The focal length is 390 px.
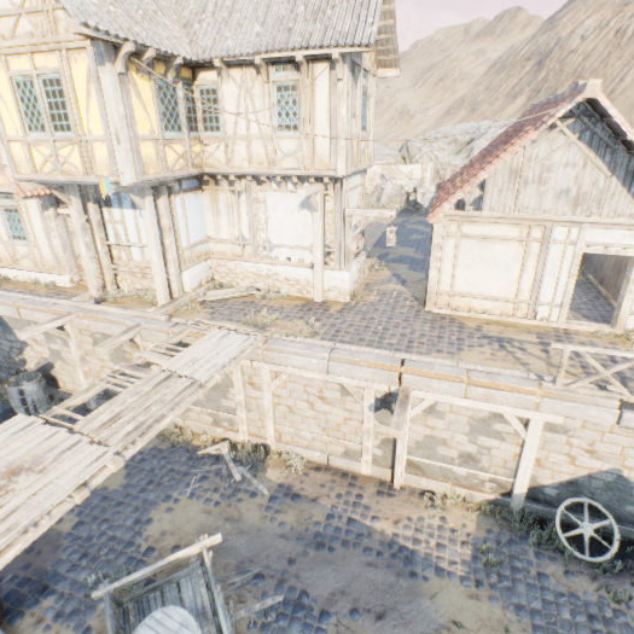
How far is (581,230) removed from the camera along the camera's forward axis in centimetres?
954

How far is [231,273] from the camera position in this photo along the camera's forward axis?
13655 millimetres

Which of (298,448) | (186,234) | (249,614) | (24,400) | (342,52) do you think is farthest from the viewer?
(24,400)

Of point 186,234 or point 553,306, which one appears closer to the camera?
point 553,306

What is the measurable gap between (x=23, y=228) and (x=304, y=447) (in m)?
12.6

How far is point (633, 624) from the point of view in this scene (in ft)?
24.1

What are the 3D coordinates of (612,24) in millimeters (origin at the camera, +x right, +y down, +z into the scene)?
(41902, -41459, 50965)

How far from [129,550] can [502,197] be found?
478 inches

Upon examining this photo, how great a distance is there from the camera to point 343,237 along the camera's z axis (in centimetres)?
1195

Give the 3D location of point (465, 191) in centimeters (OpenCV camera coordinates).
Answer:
(367, -312, 925)

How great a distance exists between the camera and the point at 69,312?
11.9 metres

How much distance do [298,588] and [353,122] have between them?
1125 cm

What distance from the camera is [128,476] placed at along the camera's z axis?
1069 centimetres

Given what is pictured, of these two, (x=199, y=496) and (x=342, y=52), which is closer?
(x=342, y=52)

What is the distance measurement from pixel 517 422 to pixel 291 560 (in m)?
5.67

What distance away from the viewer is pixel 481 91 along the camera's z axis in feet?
226

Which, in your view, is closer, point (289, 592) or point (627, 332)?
point (289, 592)

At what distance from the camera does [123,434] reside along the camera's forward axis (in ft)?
22.9

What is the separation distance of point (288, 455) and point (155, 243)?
714 cm

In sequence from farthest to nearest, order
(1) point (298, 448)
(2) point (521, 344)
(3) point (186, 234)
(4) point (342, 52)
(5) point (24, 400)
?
(5) point (24, 400) → (3) point (186, 234) → (1) point (298, 448) → (2) point (521, 344) → (4) point (342, 52)

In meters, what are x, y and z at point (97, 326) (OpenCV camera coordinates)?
(-6.50, 0.24, 11.65)

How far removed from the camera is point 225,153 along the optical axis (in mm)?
11443

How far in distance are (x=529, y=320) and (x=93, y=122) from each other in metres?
12.4
